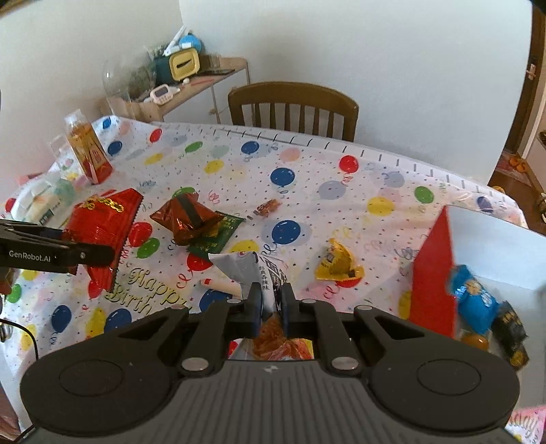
> Guess how far the spot at (x=357, y=128) is from the lens.
a: 625mm
b: 1054mm
b
> Camera distance of the spot at (x=327, y=92)?
a: 670mm
b: 1451mm
c: 143mm
d: 310mm
a
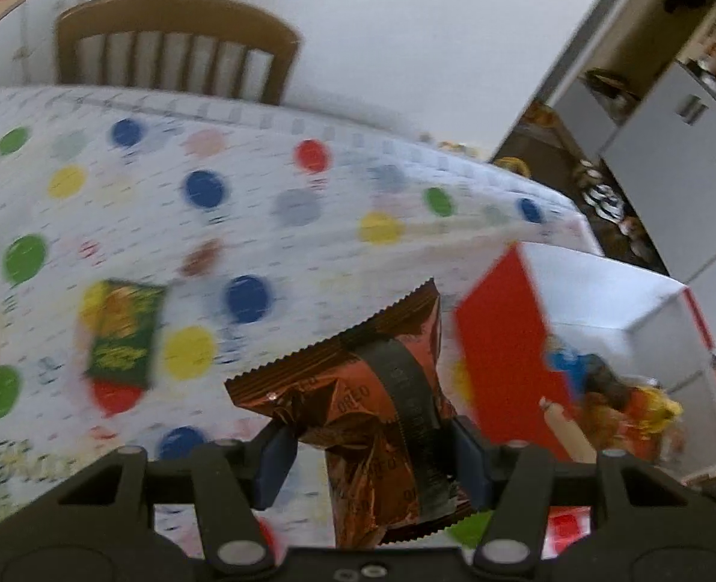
> Guess how far the spot at (x=168, y=382) is from the lens.
a: 993mm
b: 532mm
c: 285mm
c
> Camera distance of the spot at (x=135, y=9)?
a: 1247mm
b: 258mm
c: 117mm
d: 567mm
d
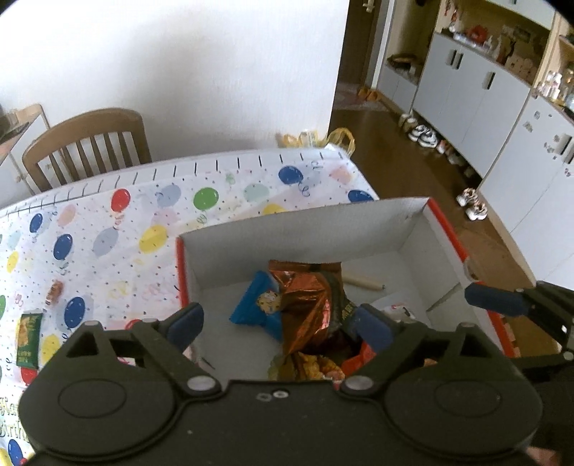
> Guess how far the spot at (x=425, y=376) is from the lens.
a: 58mm
b: 230mm
c: 116mm
d: 29mm
a
> Camera distance of the spot at (x=215, y=239)?
a: 125mm
b: 237mm
b
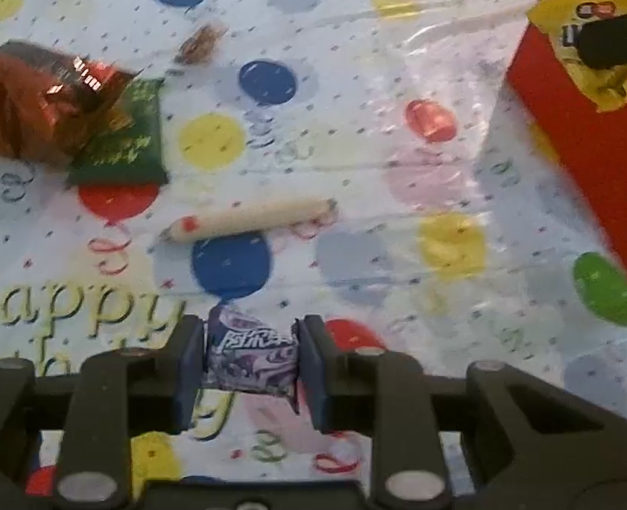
> Guess how far the spot at (x=68, y=244) is from the lens.
a: 368mm
b: 238mm
b
> Camera distance of the spot at (x=315, y=302)?
a: 113mm
b: 248mm
c: 1195mm
d: 544mm
b
